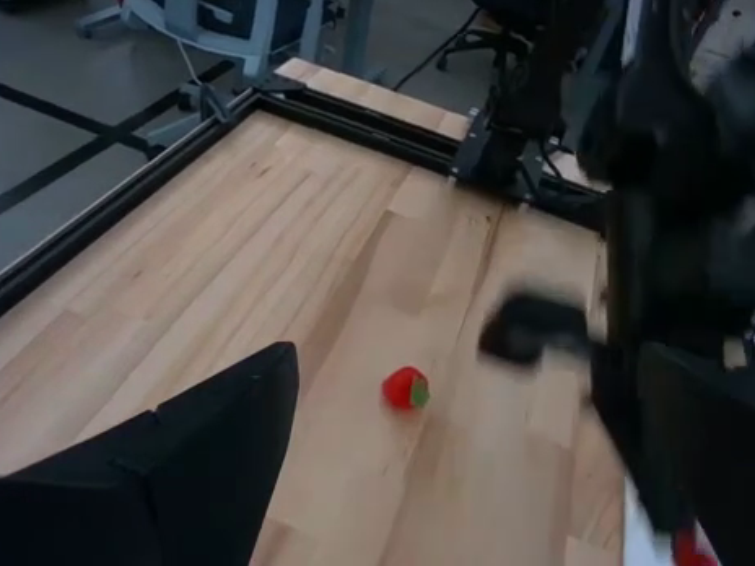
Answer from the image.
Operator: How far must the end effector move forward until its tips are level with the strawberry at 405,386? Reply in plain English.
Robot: Estimated 12.4 inches.
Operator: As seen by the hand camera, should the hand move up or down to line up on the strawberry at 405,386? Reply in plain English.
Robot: The answer is down.
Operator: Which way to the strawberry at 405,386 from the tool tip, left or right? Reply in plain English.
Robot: left
